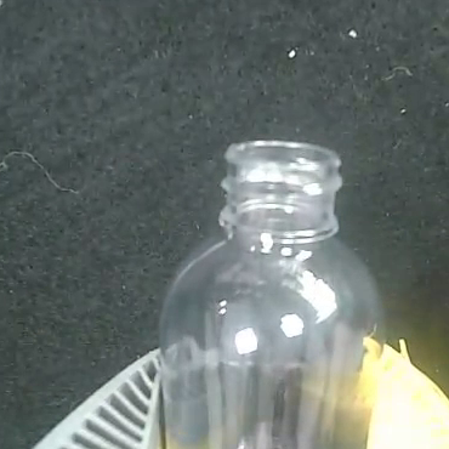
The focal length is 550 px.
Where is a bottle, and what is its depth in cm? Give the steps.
Position in the image: (239, 428)
Edge pixels: (162, 360), (362, 360)
Span in pixels = 362 − 162 = 200 px
True span ≈ 4.2 cm
Depth = focal length × true span ÷ span in pixels = 550 × 4.2 ÷ 200 = 11.6 cm
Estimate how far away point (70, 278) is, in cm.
15.3
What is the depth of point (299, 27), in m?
0.133
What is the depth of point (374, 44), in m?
0.134
